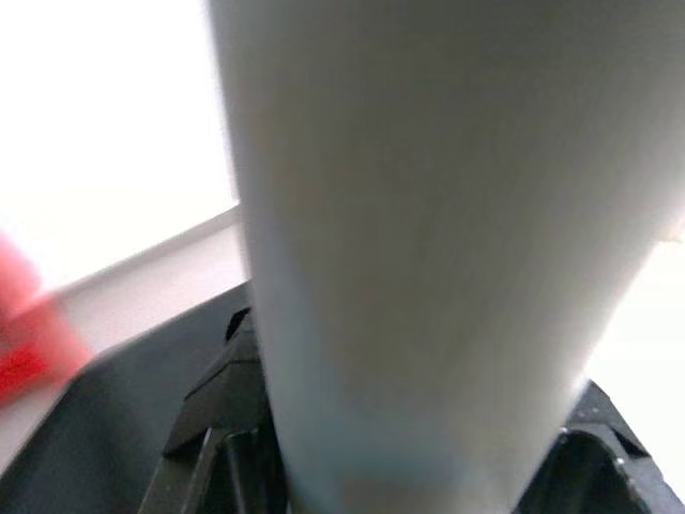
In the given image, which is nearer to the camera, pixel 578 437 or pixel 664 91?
pixel 664 91

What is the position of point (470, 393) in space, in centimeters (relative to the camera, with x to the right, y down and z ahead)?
(1.6, 1.8, 5.4)

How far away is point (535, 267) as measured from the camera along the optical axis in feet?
0.147

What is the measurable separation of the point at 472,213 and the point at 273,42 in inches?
0.94

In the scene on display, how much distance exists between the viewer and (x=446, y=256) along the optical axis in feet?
0.144

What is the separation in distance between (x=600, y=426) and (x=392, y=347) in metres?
0.037

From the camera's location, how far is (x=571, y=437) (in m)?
0.063

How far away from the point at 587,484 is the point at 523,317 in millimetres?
34

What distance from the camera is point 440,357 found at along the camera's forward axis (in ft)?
0.167

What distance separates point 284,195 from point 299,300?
13 mm

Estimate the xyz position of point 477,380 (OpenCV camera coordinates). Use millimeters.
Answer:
(16, 16, 53)

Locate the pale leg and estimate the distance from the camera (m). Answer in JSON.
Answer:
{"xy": [428, 237], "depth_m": 0.043}

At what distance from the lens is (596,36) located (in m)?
0.035

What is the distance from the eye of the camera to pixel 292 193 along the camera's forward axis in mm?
45

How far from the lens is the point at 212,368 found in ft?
0.239

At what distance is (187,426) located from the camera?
63mm
